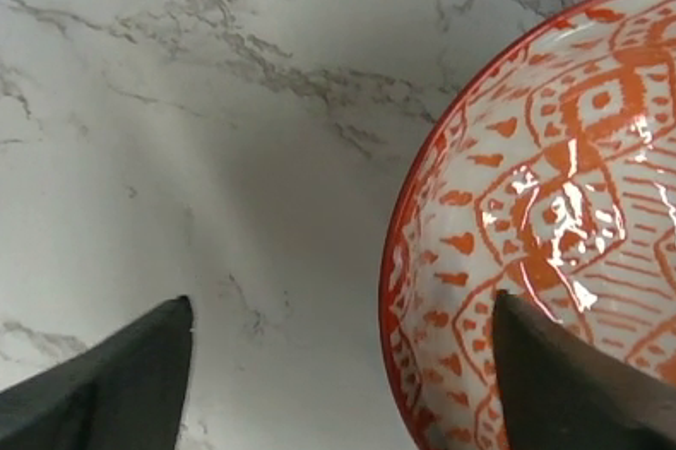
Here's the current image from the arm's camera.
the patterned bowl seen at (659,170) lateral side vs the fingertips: Right
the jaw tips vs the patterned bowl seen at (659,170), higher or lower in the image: Lower
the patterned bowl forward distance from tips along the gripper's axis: 0.034 meters
